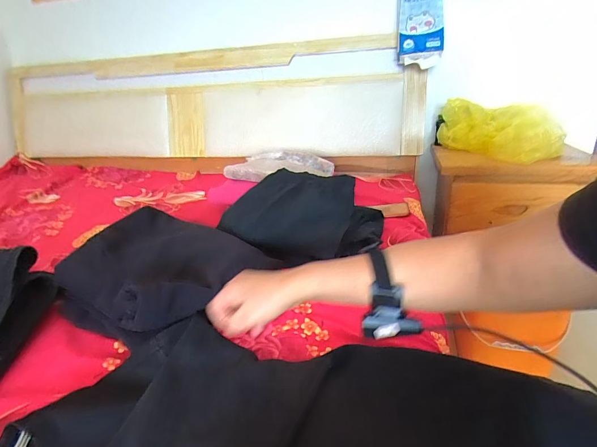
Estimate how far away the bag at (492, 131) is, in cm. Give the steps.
Edges: (436, 124), (566, 137)
True size ≈ 38.2 cm
Size in pixels = √((566 - 436)² + (137 - 124)²) = 131 px
Focal length ≈ 350 px
Depth = focal length × true size / size in pixels = 350 × 38.2 / 131 = 102.1 cm
